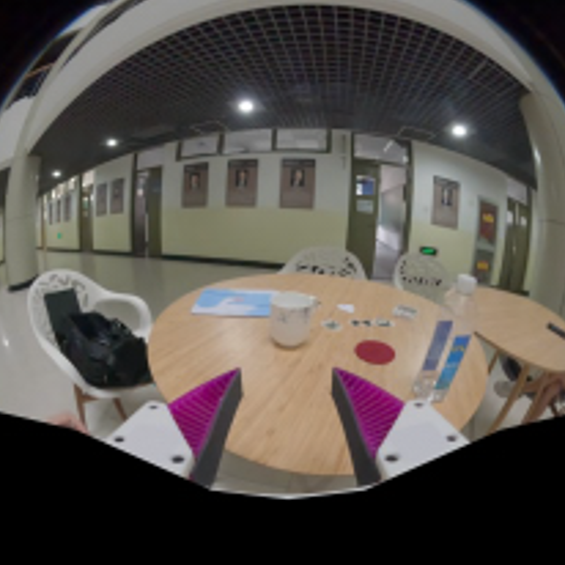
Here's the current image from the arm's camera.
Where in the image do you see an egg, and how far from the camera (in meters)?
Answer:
I can't tell, because I don't see any egg.
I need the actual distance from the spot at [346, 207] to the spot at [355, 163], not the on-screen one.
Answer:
Straight line: 0.82 m.
